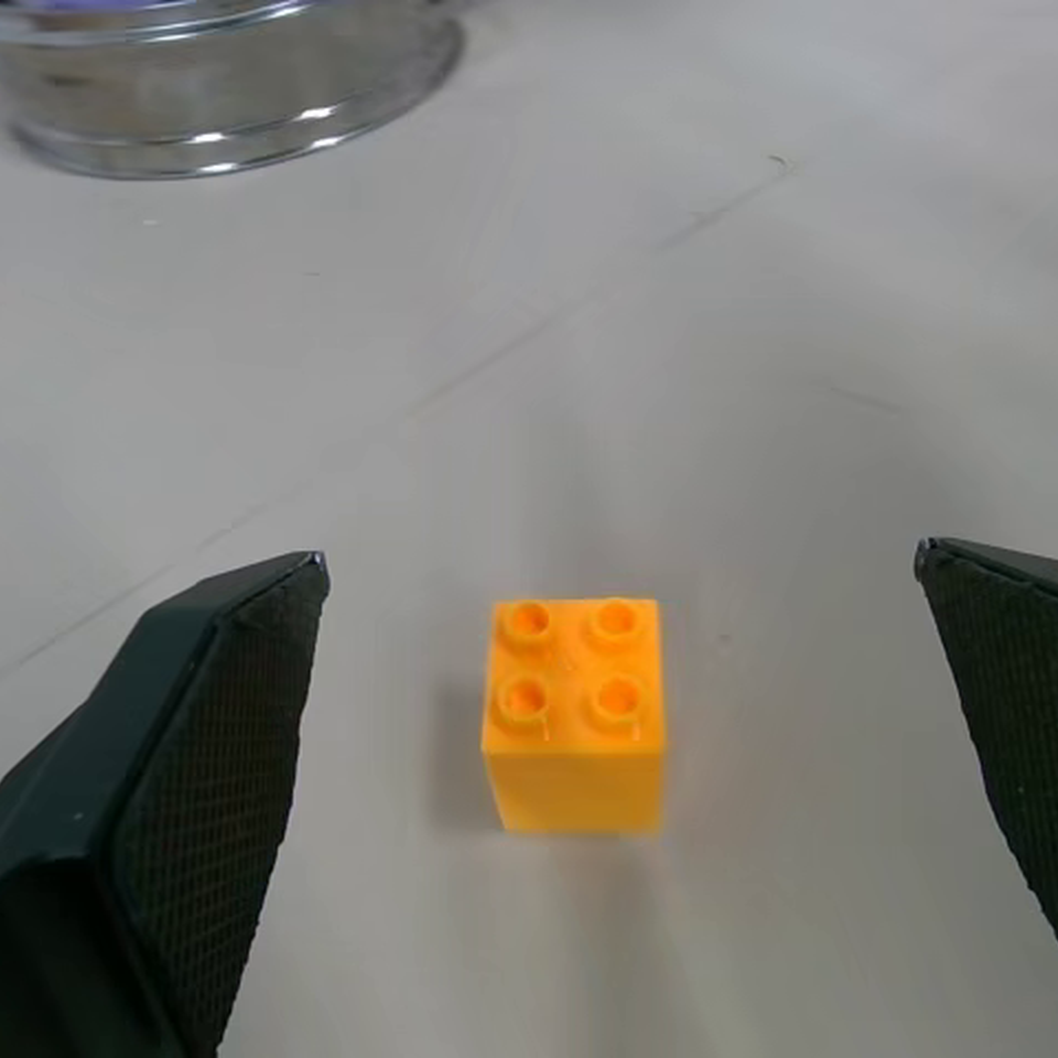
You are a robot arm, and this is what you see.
The breadth of the small yellow-orange studded plastic cube is about 0.031 m.
Measured along its longest side, the small yellow-orange studded plastic cube is about 0.045 m.
